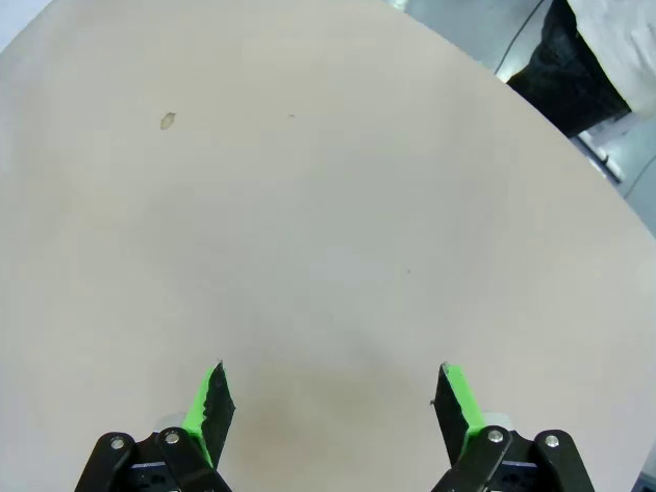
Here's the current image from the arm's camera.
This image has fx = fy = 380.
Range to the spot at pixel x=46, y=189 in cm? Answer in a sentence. Seen from the camera, the spot at pixel x=46, y=189 lies at a depth of 23.7 centimetres.
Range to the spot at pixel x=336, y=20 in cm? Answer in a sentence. Seen from the camera, the spot at pixel x=336, y=20 lies at a depth of 30.5 centimetres.
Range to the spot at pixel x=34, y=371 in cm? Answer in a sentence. Seen from the camera, the spot at pixel x=34, y=371 lies at a depth of 20.6 centimetres.
